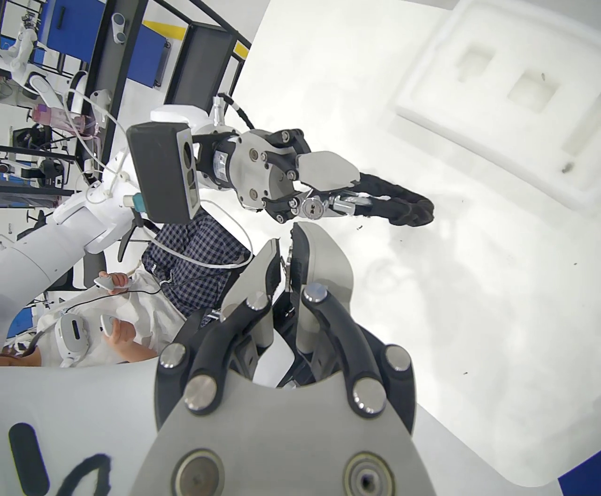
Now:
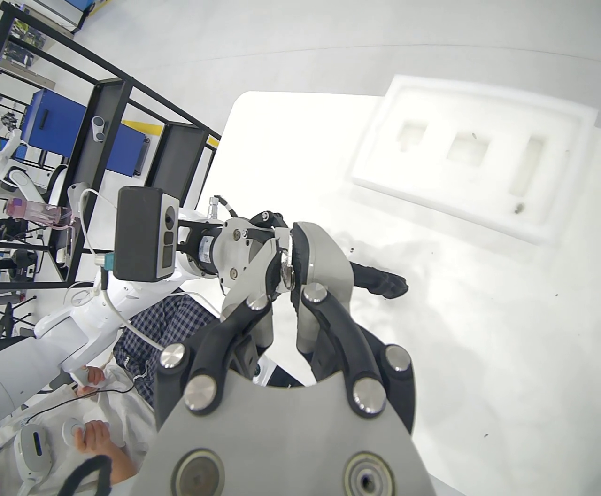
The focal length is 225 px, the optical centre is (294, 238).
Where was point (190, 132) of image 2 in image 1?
[216, 35]
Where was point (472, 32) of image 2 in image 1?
out of view
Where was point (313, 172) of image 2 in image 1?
[352, 95]
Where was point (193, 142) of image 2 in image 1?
[219, 47]
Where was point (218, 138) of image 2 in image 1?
[247, 46]
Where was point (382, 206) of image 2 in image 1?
[421, 144]
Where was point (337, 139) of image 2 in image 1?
[386, 57]
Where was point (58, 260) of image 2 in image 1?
[86, 170]
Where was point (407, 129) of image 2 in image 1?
[471, 55]
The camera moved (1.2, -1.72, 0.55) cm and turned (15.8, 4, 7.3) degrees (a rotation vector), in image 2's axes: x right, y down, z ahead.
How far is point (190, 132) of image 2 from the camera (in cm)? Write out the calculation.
Same point in image 1: (216, 35)
Lens distortion: too large to triangulate
Depth ≈ 107.2 cm
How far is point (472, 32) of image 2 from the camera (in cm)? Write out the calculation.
Same point in image 1: out of view, so can't triangulate
Depth ≈ 89.4 cm
